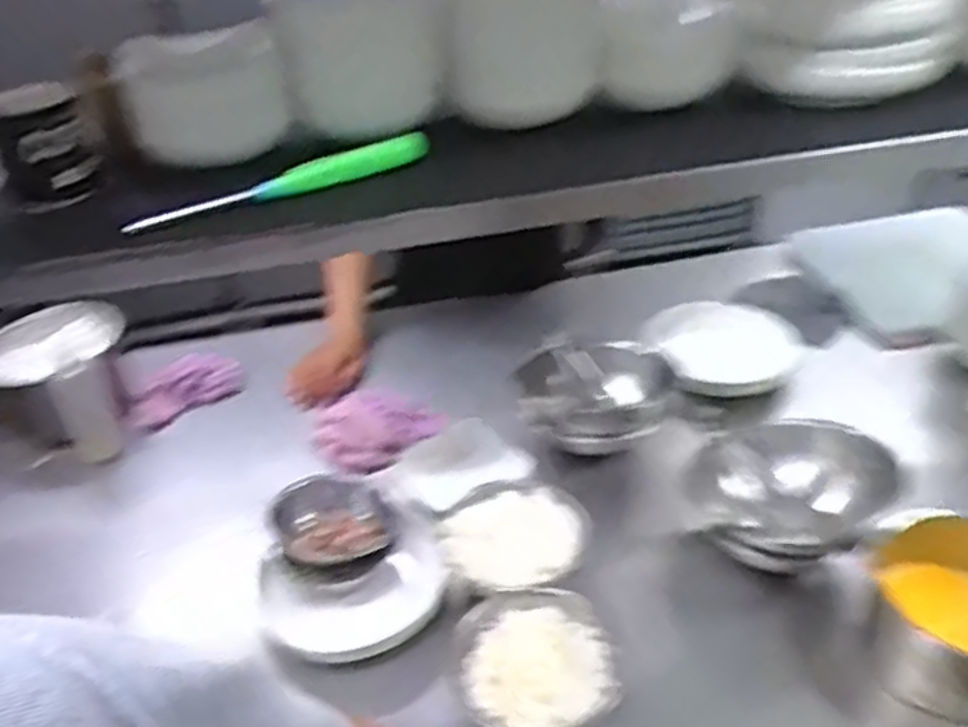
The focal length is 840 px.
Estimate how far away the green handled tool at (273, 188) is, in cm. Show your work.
Edge pixels: (120, 229), (429, 144)
True size across the view ≈ 29.5 cm
Size in pixels = sqrt((429 - 120)^2 + (229 - 144)^2) = 320 px
Depth = focal length * true size / size in pixels = 840 * 29.5 / 320 = 77.4 cm
